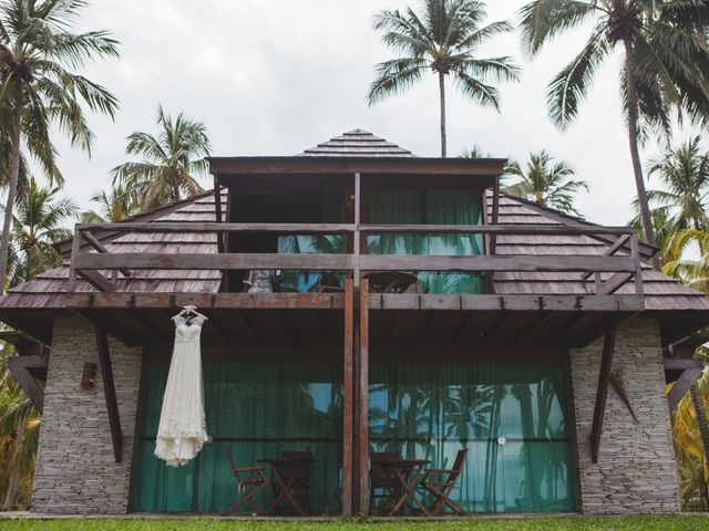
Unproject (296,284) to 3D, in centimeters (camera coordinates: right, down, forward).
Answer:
(-78, 26, 906)

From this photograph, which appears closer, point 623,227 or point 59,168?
point 623,227

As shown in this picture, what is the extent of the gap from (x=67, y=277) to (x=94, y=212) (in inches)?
726

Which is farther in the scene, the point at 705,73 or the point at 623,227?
the point at 705,73

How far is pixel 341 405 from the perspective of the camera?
8.91m

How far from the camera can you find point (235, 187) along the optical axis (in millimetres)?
9398

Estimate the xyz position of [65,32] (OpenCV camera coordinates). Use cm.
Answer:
(-678, -548, 1581)

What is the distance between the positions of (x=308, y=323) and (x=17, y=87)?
37.0ft

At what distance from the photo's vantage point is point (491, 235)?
9.09 metres

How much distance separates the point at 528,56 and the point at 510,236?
7.49 m

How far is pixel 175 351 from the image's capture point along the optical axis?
283 inches

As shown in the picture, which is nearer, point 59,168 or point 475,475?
point 475,475

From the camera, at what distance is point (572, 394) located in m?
8.84

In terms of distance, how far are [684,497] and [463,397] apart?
25.3 m

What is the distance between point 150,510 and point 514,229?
5.71 metres

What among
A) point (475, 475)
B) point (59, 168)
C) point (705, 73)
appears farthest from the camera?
point (59, 168)

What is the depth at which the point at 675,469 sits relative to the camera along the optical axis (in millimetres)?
8461

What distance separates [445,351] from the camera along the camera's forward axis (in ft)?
29.6

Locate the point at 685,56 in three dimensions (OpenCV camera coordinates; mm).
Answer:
(7259, -4584, 14773)

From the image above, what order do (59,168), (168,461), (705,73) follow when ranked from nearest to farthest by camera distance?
(168,461), (705,73), (59,168)

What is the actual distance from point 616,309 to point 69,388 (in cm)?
681

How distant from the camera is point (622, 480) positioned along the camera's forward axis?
334 inches

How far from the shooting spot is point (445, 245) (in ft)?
30.1
